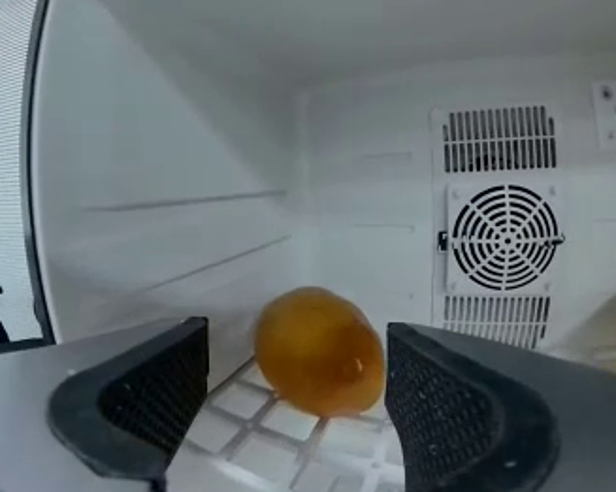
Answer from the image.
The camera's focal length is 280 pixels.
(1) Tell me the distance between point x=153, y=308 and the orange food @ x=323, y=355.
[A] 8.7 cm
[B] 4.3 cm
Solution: A
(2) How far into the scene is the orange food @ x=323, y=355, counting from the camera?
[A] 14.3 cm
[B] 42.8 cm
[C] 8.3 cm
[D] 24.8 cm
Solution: A
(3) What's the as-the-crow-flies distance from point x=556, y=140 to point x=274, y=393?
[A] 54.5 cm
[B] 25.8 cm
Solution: B
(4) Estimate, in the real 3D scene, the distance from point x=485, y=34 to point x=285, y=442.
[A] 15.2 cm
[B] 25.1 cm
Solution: B
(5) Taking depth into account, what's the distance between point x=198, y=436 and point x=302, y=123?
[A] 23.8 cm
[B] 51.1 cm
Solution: A
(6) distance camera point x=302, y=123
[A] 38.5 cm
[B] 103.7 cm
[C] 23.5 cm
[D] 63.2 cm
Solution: C
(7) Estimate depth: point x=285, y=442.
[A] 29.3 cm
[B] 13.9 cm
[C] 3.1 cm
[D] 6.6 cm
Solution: B
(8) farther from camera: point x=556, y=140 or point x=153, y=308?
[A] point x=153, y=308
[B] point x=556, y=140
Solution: B
